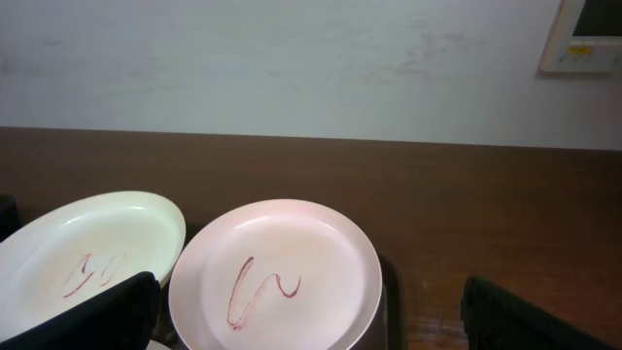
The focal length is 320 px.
(1) Tell me the along-axis distance from the gripper's tips to the white plate at [277, 277].
Solution: Around 15.4 cm forward.
(2) Which way, and how far, should the hand shift sideways to be centered on the white plate at [277, 277]?
Solution: About 2.9 cm to the left.
